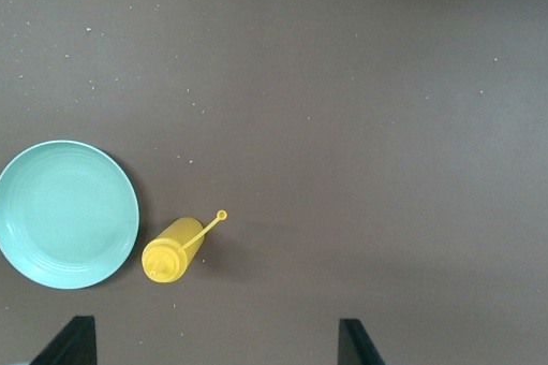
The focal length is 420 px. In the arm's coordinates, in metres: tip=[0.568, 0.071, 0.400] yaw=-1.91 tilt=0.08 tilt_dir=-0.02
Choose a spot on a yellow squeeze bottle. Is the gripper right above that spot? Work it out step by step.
Yellow squeeze bottle: at (167, 256)
Spot straight below the gripper: (245, 209)
Offset right in the picture ≈ -0.076 m
Offset up in the picture ≈ -0.029 m
Picture right, in the arm's axes = (cos(yaw), sin(yaw)) = (cos(-1.91), sin(-1.91)) = (-0.333, -0.943)
Picture up, in the arm's axes = (-sin(yaw), cos(yaw)) = (0.943, -0.333)
Move = offset right * picture right + offset up * picture up = -0.076 * (-0.333, -0.943) + (-0.029) * (0.943, -0.333) = (-0.002, 0.081) m
New position = tip + move = (0.568, 0.071) + (-0.002, 0.081) = (0.566, 0.152) m
Distance to move = sqrt((-0.002)^2 + 0.081^2) = 0.081 m
Lined up (within 0.02 m)? 0.081 >= 0.02, so no
